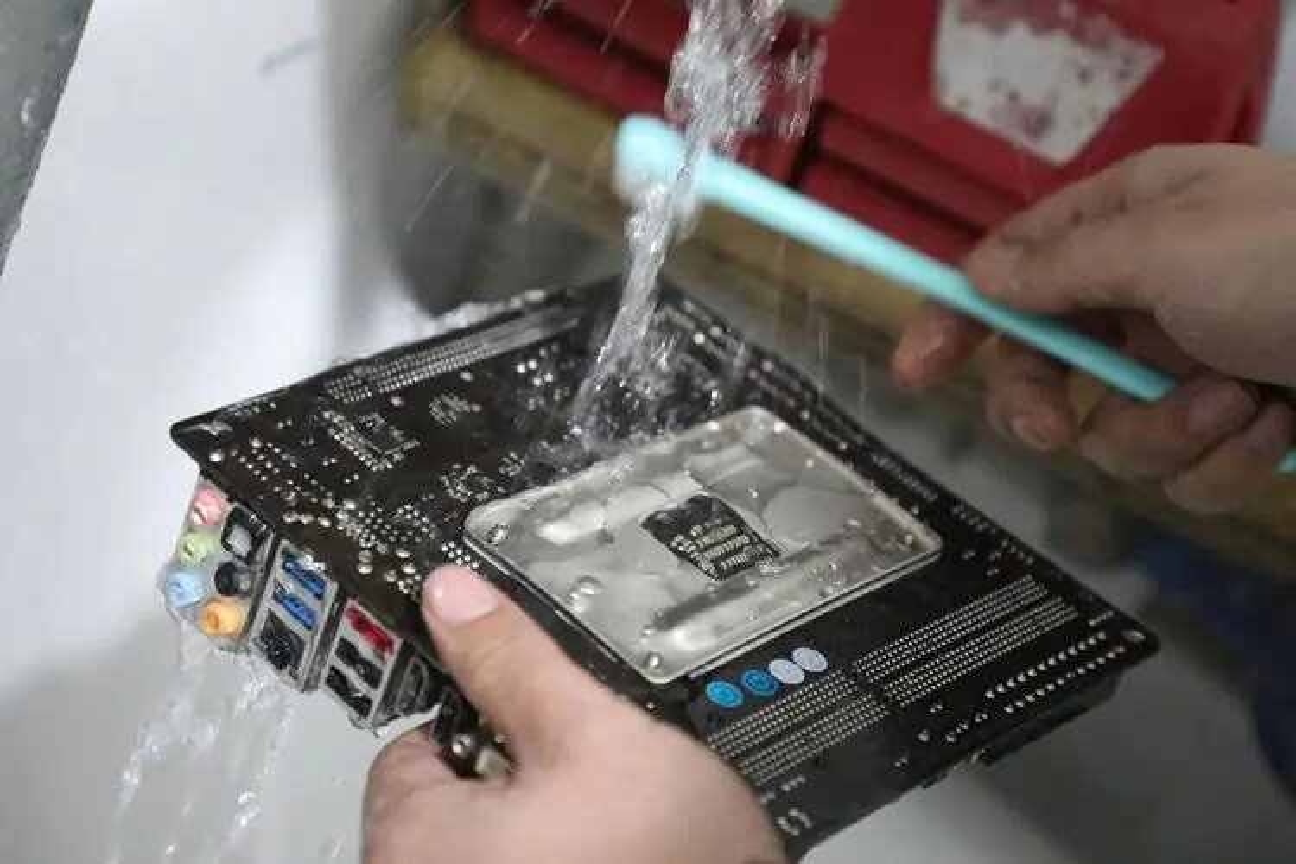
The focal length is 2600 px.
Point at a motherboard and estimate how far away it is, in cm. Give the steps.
Position in the image: (638, 552)
Edges: (175, 434), (1136, 662)
Apparent span = √((1136 − 175)² + (662 − 434)²) = 988 px
True span ≈ 23.0 cm
Depth = focal length × true span ÷ apparent span = 2600 × 23.0 ÷ 988 = 60.5 cm
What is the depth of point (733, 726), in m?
0.568
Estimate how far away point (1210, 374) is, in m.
0.654
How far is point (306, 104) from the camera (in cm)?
72.5
